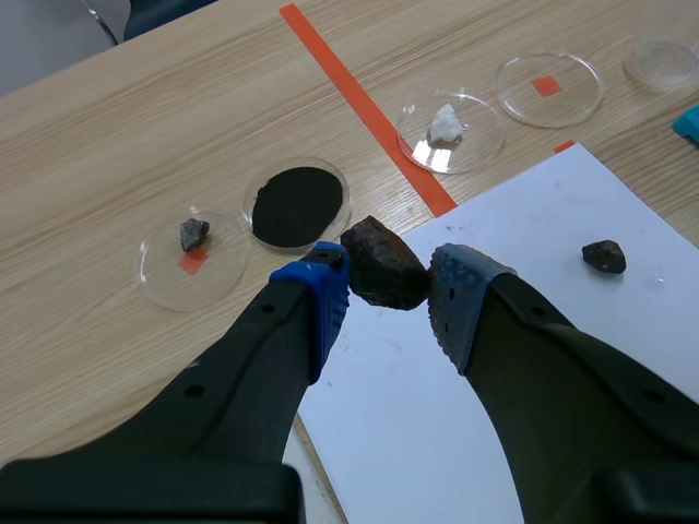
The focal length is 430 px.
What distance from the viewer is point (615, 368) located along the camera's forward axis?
0.079m

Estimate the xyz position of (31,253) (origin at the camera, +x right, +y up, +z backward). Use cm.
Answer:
(-28.1, 1.4, -37.1)

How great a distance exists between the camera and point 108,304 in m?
0.339

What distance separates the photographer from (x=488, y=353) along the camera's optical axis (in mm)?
117

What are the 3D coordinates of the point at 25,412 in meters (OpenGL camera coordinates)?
(-0.237, -0.103, -0.308)

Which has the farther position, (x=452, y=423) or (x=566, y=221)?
(x=566, y=221)

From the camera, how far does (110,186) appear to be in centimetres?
39.4

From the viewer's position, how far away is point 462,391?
0.917ft

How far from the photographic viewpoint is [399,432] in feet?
0.894

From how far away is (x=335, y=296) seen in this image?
0.443 ft

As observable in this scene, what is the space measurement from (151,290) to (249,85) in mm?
230

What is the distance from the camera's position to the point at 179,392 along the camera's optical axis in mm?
77

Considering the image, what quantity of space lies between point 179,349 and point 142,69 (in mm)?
332

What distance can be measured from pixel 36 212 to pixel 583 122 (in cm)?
49.4

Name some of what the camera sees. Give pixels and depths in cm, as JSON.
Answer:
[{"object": "dark brown mineral", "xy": [382, 265], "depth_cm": 14.6}, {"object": "white sheet", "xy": [546, 284], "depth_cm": 30.5}]

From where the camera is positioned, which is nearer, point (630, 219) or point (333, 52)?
point (630, 219)

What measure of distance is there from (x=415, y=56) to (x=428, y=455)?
0.363 m

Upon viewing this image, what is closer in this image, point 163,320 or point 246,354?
point 246,354
